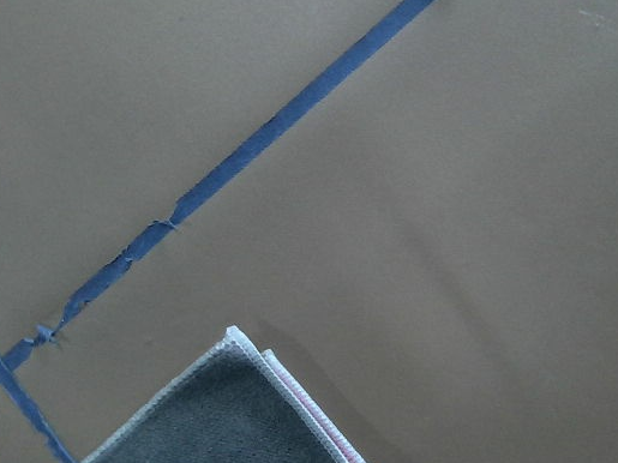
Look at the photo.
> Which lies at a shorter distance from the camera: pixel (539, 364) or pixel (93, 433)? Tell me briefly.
pixel (539, 364)
